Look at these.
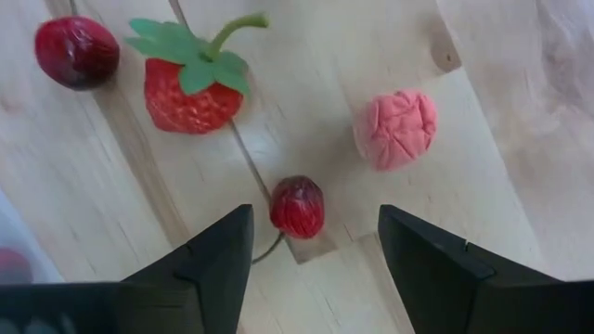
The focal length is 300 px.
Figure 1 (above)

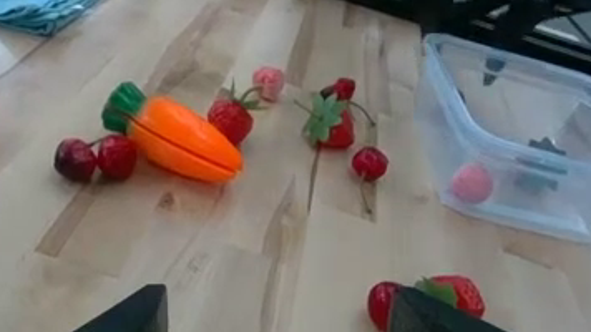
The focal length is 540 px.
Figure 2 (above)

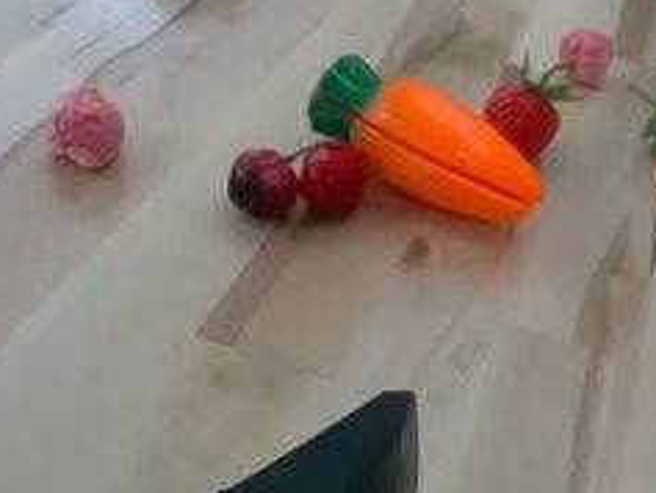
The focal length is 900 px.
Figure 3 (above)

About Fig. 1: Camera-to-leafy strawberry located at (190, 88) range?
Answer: Around 0.083 m
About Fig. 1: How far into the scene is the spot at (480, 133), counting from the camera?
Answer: Around 0.112 m
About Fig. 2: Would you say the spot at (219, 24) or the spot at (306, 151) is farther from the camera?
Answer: The spot at (219, 24)
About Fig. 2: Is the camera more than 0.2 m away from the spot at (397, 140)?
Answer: Yes
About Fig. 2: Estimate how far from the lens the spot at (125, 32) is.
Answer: Around 0.495 m
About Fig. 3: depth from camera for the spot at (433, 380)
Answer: Around 0.291 m
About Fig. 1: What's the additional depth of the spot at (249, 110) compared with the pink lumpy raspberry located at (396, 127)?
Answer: Around 0.023 m
